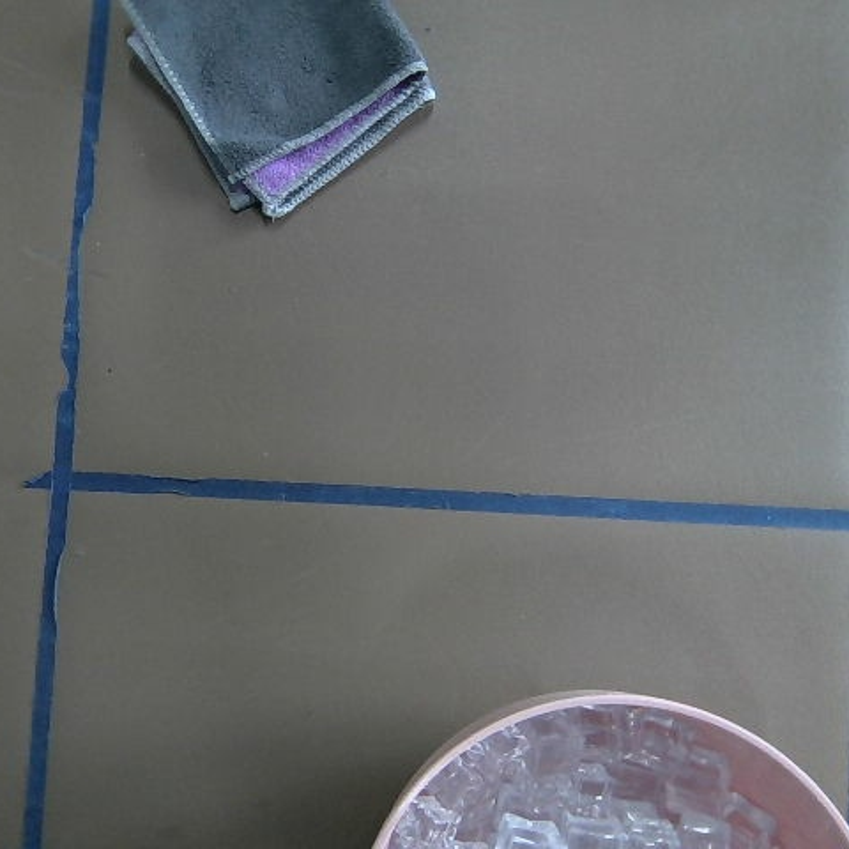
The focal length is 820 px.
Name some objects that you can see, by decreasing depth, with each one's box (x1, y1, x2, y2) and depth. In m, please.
- gray folded cloth: [124, 0, 435, 218]; 0.417 m
- clear plastic cube: [607, 759, 667, 801]; 0.351 m
- clear plastic cube: [575, 706, 630, 762]; 0.351 m
- clear plastic cube: [573, 762, 612, 801]; 0.349 m
- clear plastic cube: [626, 709, 693, 771]; 0.349 m
- clear plastic cube: [610, 799, 660, 830]; 0.348 m
- clear plastic cube: [665, 746, 730, 817]; 0.348 m
- clear plastic cube: [520, 713, 582, 775]; 0.348 m

